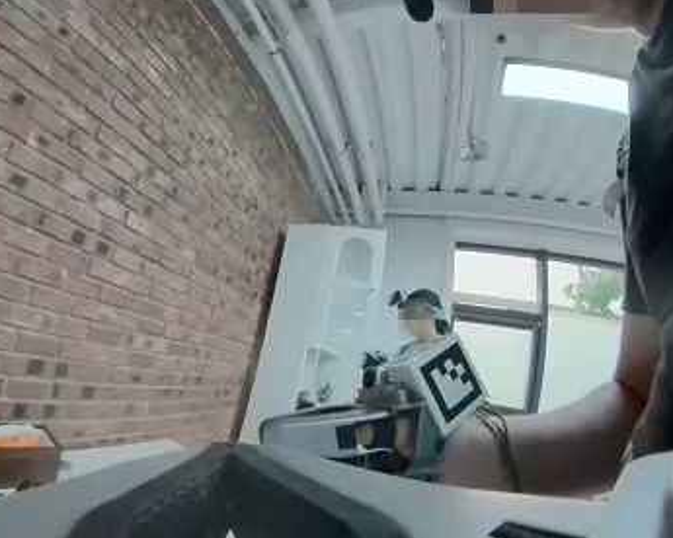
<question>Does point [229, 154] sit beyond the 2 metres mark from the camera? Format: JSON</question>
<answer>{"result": false}</answer>
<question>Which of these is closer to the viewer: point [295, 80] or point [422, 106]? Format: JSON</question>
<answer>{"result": "point [295, 80]"}</answer>
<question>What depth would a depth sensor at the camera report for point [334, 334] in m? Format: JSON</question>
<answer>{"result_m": 1.72}</answer>
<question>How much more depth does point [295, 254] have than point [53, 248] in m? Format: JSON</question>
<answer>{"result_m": 1.21}</answer>
